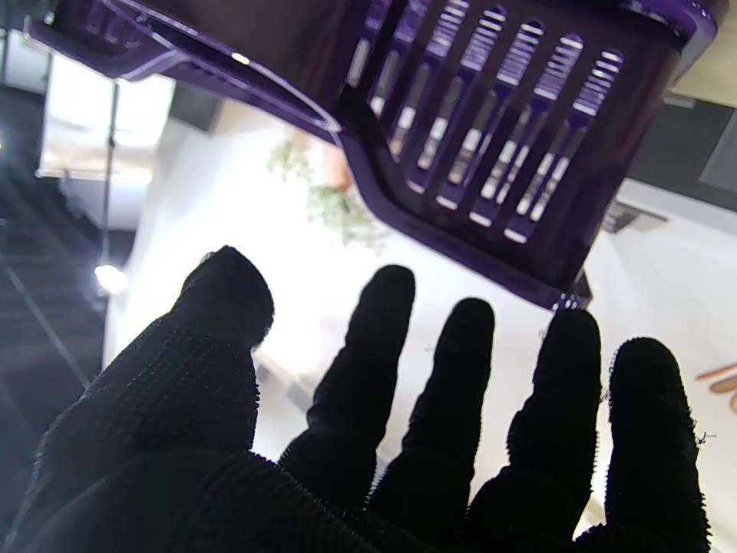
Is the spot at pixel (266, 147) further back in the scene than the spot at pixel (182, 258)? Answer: no
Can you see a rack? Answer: yes
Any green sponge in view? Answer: no
